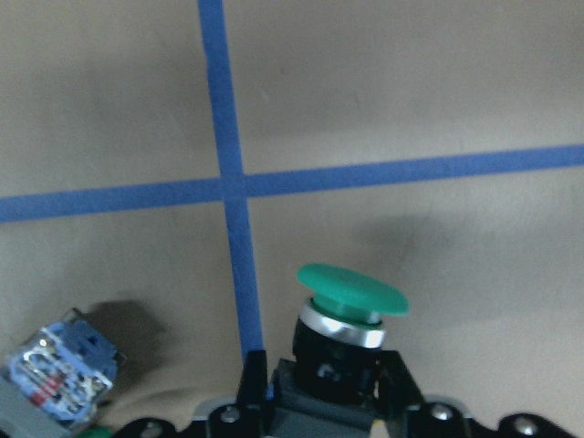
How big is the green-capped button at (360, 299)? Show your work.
Actual span ≈ 3.8 cm
Edge pixels: (300, 281), (406, 313)
Span in the image = sqrt((406 - 300)^2 + (313 - 281)^2) = 111 px
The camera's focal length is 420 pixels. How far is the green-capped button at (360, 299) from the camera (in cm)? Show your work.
Distance from the camera = focal length * actual span / span in the image = 420 * 3.8 / 111 = 14.4 cm
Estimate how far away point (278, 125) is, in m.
0.180
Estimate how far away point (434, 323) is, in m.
0.198
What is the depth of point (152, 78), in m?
0.172
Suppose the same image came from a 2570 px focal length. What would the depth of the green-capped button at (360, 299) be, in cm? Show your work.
Distance from the camera = focal length * actual span / span in the image = 2570 * 3.8 / 111 = 88.0 cm
